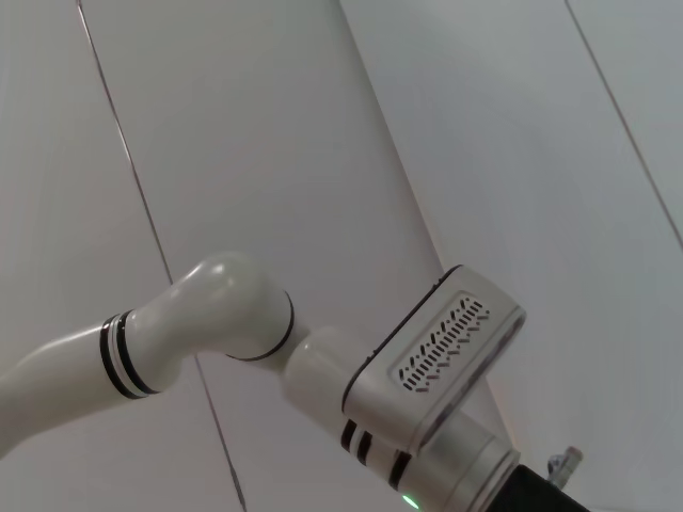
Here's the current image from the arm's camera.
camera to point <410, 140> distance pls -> 90.6cm
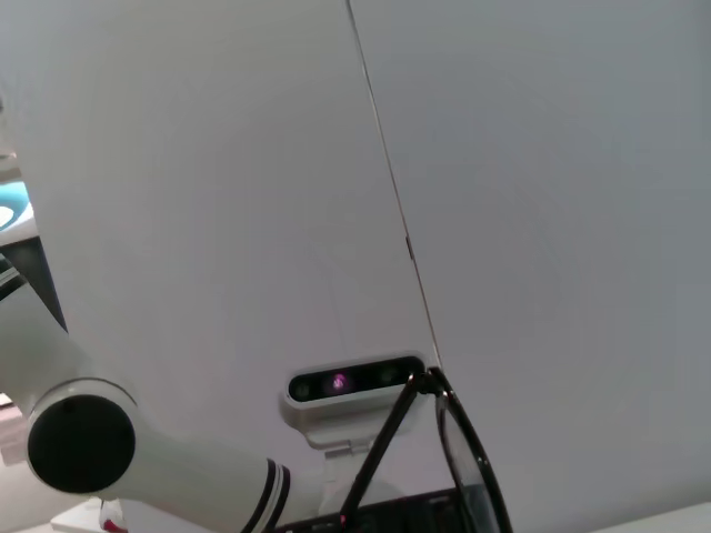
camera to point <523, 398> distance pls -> 77.8cm
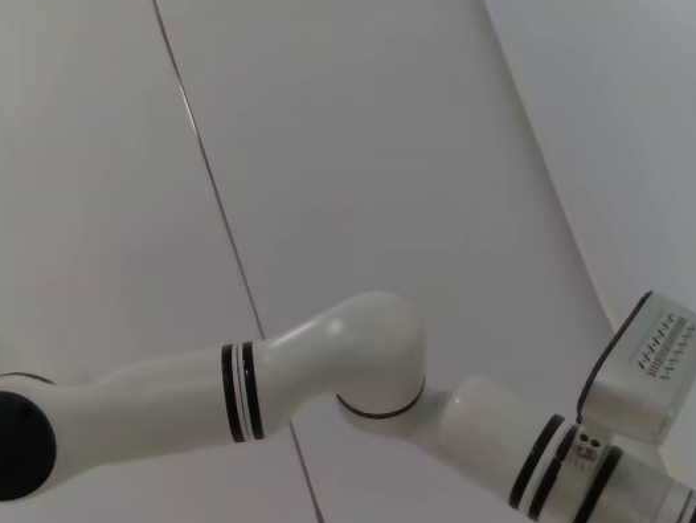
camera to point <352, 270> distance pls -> 89.0cm
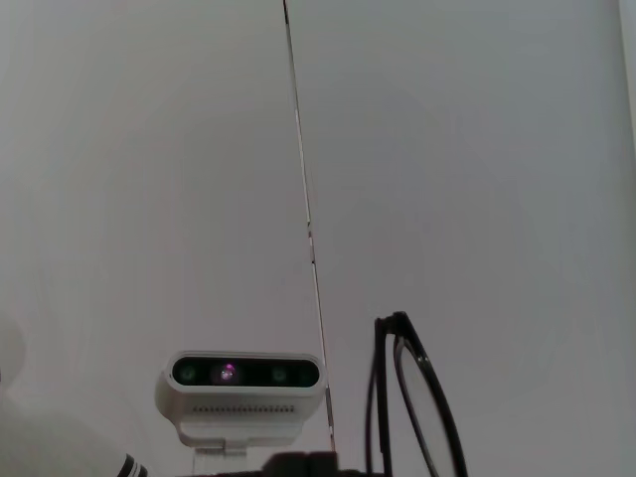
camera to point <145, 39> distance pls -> 69.8cm
